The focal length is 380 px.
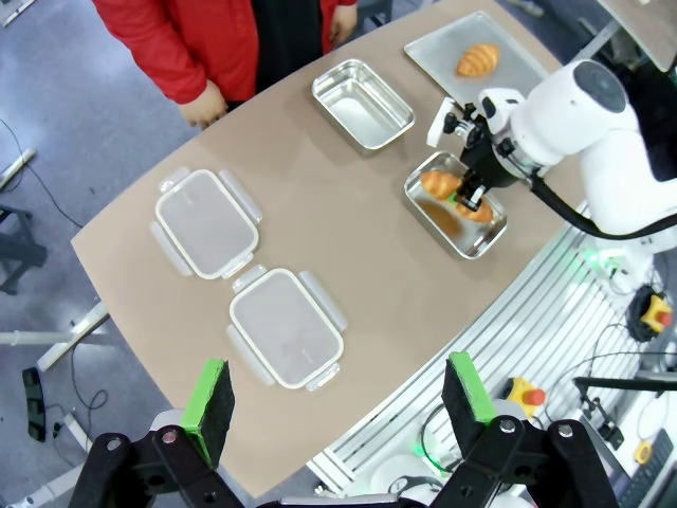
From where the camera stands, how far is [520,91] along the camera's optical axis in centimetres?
77.5

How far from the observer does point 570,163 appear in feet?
2.477

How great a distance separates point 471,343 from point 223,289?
0.535 meters

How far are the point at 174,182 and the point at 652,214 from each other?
0.753m

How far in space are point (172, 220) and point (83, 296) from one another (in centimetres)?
113.5

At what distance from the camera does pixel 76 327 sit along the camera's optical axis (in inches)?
52.65

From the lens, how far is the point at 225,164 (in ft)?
2.208

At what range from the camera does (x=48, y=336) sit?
1175mm

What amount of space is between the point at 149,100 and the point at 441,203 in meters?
1.570

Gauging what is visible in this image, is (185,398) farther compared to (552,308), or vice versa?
(552,308)

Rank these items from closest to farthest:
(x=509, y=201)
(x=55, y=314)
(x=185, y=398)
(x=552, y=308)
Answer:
(x=185, y=398) < (x=509, y=201) < (x=552, y=308) < (x=55, y=314)

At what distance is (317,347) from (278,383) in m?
0.090

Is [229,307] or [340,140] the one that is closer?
[229,307]

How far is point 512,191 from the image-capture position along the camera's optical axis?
72.2 centimetres

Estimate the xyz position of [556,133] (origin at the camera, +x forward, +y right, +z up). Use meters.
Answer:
(0.372, 0.249, 0.143)

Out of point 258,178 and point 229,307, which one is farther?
point 258,178

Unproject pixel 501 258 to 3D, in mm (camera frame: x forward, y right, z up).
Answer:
(692, 314, 2)

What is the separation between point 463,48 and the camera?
782 millimetres

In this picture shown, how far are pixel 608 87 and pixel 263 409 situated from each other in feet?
2.210

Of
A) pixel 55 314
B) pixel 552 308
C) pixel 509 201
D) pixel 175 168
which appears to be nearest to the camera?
pixel 175 168

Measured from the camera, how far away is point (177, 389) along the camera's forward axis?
0.597 metres

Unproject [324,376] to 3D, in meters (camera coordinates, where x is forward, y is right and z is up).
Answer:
(0.625, -0.024, -0.196)

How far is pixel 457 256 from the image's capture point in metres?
0.683
